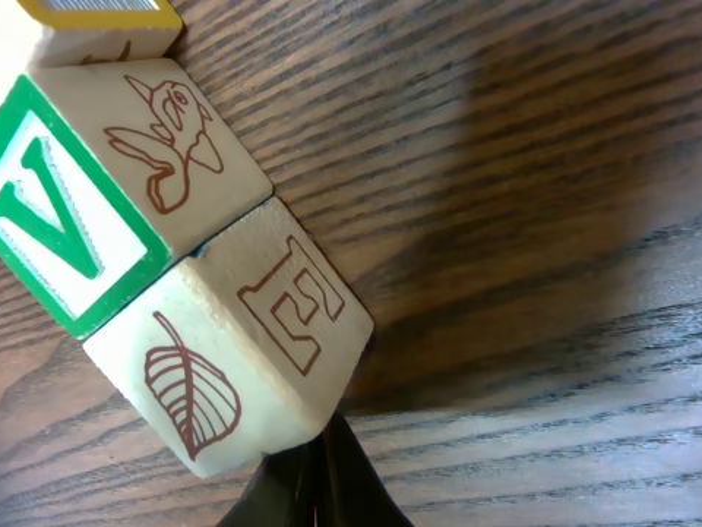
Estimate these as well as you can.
Prompt: Calculate the distance from the leaf-and-E block located at column 239, row 352 to the spot at pixel column 331, row 327.
Response: 2.0 cm

Prompt: Quick check: how far is the spot at pixel column 237, row 363 from the spot at pixel column 701, row 372?
A) 10.3 cm
B) 14.8 cm
C) 7.2 cm
Response: C

Prompt: Give me the direct distance from the spot at pixel column 555, row 138 to the spot at pixel column 461, row 68.
Response: 1.7 cm

Prompt: Would you say the spot at pixel column 555, row 138 lies more than 12 cm from where the camera is?
A) Yes
B) No
Response: B

Prompt: I'm wondering how far the spot at pixel column 341, row 91 is from the spot at pixel column 667, row 76.
A) 2.4 cm
B) 7.8 cm
C) 4.4 cm
Response: C

